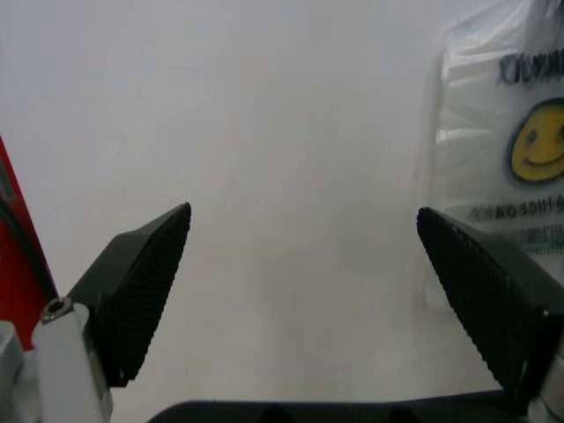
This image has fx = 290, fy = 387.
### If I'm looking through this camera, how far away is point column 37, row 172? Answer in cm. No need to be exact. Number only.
44

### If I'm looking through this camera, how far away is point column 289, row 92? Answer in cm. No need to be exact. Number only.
41

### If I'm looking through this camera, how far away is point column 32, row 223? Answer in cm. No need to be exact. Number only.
47

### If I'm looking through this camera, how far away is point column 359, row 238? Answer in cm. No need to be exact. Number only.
48

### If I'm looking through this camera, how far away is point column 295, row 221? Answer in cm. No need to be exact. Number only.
47

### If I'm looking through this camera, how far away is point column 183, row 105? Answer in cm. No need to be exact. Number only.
41

